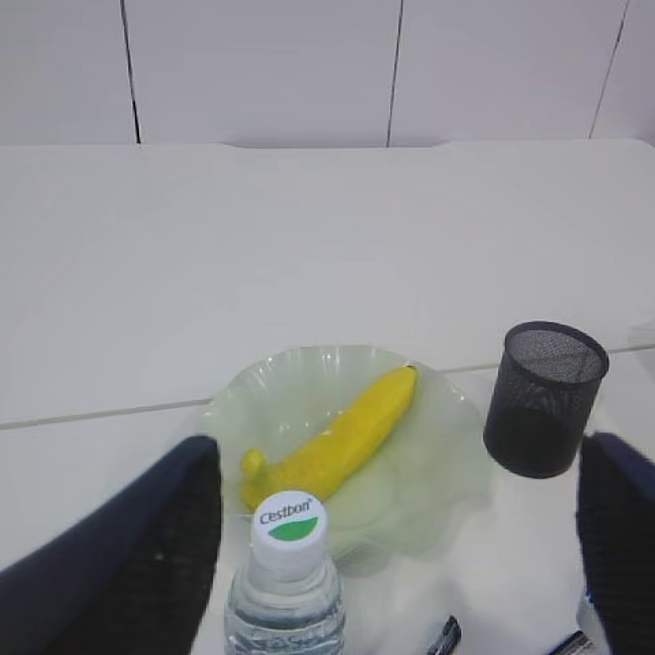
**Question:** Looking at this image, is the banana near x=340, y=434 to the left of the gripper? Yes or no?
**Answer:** yes

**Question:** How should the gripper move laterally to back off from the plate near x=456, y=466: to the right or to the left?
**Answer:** left

